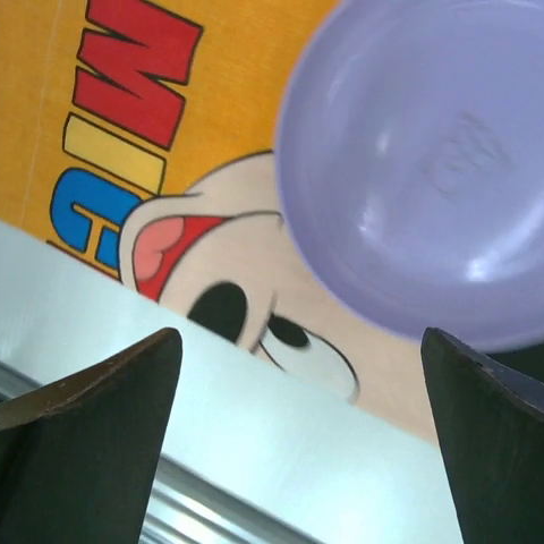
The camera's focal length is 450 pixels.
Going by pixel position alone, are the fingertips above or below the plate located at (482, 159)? below
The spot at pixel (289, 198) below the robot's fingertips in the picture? no
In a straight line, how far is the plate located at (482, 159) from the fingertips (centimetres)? 15.6 centimetres
